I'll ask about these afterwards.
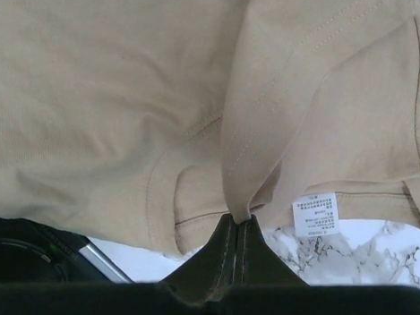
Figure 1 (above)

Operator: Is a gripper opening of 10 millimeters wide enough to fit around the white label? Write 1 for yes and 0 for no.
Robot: 0
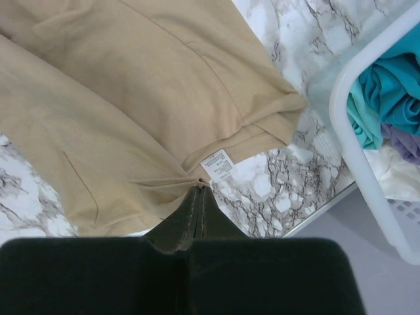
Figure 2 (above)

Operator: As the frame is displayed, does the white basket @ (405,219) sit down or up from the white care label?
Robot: Down.
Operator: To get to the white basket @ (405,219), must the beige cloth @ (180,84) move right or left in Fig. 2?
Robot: Right.
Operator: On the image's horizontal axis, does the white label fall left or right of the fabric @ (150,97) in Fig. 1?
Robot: Right.
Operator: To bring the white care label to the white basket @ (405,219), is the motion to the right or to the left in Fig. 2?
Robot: Right.
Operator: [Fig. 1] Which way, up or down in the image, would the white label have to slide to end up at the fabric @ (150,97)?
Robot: Up.
